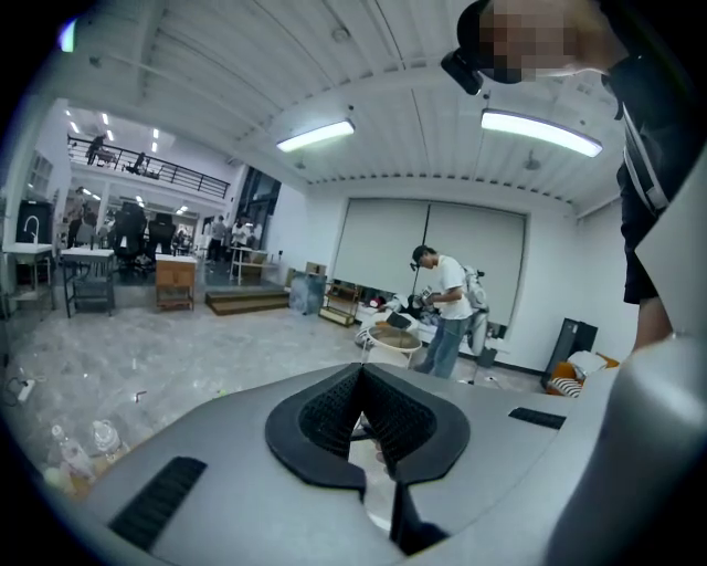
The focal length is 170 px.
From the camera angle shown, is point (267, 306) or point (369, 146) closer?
point (369, 146)

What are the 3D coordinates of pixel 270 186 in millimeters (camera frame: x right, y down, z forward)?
(-2812, -3125, 4639)

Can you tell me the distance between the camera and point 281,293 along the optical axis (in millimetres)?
3447

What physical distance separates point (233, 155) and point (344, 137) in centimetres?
204.8

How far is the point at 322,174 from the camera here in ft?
10.425

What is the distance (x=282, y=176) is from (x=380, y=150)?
220.4cm

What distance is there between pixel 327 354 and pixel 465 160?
327.3 cm

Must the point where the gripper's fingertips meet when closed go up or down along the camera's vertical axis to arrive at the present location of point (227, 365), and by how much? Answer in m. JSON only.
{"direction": "down", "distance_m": 0.731}

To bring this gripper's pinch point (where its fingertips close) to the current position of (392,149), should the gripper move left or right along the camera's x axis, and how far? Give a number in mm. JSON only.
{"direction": "right", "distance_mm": 522}

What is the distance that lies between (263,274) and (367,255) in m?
3.057

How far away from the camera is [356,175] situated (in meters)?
3.047

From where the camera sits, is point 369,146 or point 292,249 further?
point 292,249

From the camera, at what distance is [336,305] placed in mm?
3366

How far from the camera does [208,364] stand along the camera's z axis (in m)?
1.157

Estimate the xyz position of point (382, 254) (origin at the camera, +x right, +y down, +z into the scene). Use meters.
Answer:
(0.507, -0.545, 3.235)

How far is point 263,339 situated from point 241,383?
0.817 m

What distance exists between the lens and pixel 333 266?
11.913 feet

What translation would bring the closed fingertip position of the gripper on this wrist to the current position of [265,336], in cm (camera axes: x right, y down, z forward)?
(-120.6, 65.8, 187.7)

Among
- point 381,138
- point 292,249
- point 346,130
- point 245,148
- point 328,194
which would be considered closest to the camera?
point 346,130

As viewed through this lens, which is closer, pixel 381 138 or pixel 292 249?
pixel 381 138

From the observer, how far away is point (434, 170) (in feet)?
7.644

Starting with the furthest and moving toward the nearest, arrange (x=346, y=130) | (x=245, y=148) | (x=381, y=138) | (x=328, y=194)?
1. (x=328, y=194)
2. (x=245, y=148)
3. (x=381, y=138)
4. (x=346, y=130)

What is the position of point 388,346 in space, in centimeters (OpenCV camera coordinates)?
(29.7, 60.8, 151.5)

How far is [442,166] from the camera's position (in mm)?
2155

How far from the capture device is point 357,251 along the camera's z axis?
11.348ft

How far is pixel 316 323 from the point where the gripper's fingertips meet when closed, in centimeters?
291.2

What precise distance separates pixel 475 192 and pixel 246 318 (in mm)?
4266
